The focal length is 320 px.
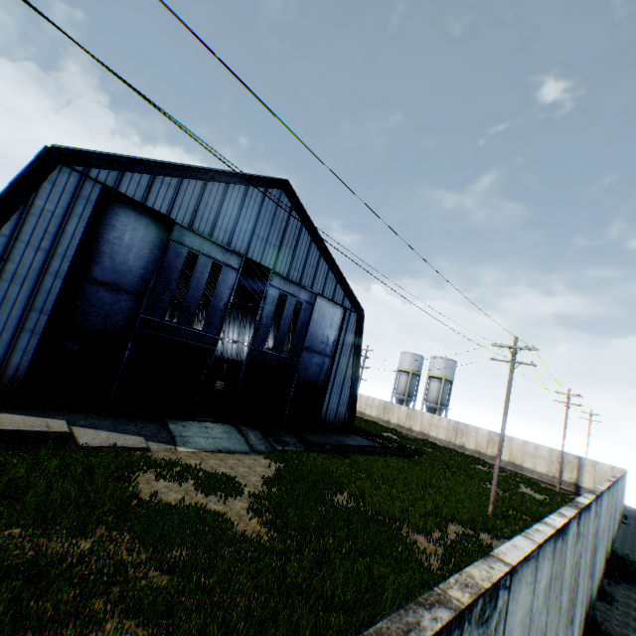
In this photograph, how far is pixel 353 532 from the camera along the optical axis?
1076 centimetres

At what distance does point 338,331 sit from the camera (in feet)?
89.7

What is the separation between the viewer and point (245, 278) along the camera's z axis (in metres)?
37.5

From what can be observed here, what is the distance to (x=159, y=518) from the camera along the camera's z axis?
29.2 feet

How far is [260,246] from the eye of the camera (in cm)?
2155

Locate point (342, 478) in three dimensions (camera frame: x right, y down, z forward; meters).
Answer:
(1.24, 8.20, 16.25)

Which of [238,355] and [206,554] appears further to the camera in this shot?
[238,355]

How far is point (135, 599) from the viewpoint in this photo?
5914mm

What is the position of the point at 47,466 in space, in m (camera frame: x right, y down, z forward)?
(-8.30, 4.55, 9.74)

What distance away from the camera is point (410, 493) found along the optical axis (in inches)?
654

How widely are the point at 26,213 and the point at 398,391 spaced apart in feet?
171

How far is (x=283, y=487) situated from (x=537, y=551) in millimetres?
11615

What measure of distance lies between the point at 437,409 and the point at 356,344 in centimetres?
2808

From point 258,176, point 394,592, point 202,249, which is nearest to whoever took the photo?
point 394,592

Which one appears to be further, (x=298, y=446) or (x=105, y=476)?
(x=298, y=446)

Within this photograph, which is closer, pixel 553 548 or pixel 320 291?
pixel 553 548

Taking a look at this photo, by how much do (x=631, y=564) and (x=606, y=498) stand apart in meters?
5.80

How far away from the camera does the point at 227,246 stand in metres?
19.6

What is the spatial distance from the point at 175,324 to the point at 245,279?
2051 cm

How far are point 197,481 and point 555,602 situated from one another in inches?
435

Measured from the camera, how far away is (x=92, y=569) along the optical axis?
636cm

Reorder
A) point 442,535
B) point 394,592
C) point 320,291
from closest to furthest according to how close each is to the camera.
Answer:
1. point 394,592
2. point 442,535
3. point 320,291

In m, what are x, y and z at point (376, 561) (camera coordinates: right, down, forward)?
(1.71, 7.17, 9.34)
